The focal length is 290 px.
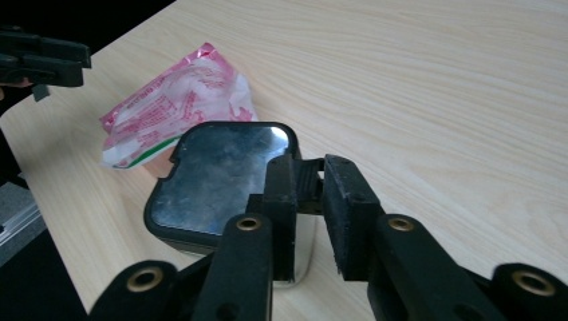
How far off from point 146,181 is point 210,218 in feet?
0.566

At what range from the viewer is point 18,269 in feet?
1.165

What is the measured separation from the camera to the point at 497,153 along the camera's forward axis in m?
0.218

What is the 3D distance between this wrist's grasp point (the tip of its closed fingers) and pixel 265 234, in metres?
0.048

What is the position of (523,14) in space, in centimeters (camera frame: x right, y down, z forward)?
(24.7, -15.1, 29.9)

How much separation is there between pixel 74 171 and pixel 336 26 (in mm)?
347

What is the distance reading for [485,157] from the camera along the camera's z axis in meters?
0.218

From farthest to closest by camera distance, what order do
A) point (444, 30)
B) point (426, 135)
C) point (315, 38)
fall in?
point (315, 38) → point (444, 30) → point (426, 135)

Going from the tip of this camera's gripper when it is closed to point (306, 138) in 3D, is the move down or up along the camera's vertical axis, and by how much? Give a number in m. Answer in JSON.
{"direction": "up", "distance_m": 0.027}

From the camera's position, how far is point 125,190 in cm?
28.0

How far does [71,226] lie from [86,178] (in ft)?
0.179

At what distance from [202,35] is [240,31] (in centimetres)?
6.0

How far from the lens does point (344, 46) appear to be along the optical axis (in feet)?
1.094

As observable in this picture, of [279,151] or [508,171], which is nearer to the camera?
[279,151]

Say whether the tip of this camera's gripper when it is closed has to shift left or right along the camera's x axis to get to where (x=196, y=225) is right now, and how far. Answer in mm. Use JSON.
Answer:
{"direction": "left", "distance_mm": 50}

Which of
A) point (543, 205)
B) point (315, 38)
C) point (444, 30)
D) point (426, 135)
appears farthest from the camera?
point (315, 38)

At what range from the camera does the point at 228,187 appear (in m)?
0.147

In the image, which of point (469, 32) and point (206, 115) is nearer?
point (206, 115)

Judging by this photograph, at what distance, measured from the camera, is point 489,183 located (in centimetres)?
20.6

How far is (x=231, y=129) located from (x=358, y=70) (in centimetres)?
18.9

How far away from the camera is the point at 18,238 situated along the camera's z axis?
1.090 meters

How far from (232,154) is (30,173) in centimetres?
31.1

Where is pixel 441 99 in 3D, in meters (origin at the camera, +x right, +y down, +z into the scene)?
(0.141, -0.054, 0.258)

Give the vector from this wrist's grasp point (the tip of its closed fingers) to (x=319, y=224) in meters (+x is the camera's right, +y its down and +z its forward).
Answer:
(0.018, 0.041, 0.104)

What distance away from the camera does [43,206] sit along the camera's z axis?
0.960 feet

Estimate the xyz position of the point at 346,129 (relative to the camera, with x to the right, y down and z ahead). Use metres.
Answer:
(0.057, -0.028, 0.263)
